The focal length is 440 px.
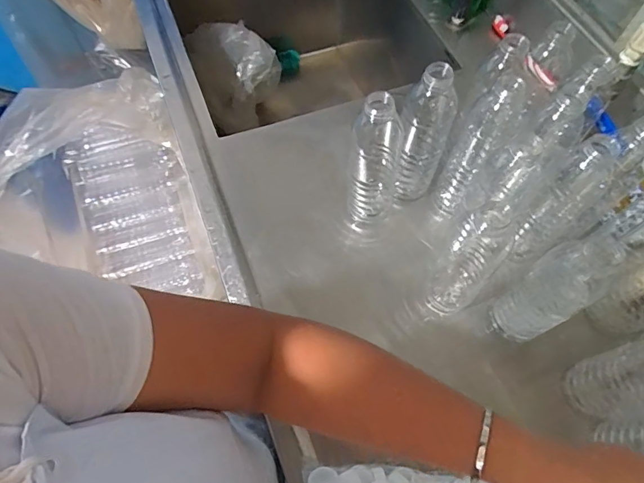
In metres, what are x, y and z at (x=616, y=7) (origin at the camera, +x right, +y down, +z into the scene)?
(0.494, -0.393, 0.732)

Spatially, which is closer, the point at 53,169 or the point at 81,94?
the point at 81,94

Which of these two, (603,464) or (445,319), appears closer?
(603,464)

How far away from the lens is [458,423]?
0.998 feet

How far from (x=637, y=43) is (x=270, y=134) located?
465mm

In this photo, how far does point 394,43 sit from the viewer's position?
1276 millimetres

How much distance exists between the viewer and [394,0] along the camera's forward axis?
1154 mm

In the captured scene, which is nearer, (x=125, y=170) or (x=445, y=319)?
(x=445, y=319)

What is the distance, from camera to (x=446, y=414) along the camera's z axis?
1.008 ft

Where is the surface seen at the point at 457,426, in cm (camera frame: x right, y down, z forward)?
(9.5, 12.9, 30.4)

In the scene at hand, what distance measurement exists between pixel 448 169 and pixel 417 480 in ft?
1.238

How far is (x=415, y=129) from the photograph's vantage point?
0.512m

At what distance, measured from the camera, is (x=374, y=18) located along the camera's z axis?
1.224m

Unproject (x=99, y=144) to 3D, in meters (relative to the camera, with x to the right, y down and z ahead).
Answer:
(-0.481, -0.210, 0.943)

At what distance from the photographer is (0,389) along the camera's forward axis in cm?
16.9

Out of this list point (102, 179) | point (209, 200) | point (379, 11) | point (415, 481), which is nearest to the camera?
point (415, 481)

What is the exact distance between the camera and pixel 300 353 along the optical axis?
0.311 meters

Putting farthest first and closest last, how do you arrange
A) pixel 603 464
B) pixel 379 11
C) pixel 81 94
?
pixel 379 11 > pixel 81 94 > pixel 603 464

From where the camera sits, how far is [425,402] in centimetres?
31.0

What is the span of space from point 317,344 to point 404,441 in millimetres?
93

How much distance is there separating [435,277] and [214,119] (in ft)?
2.170

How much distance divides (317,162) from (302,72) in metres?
0.773

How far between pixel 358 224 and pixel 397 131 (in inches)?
6.37
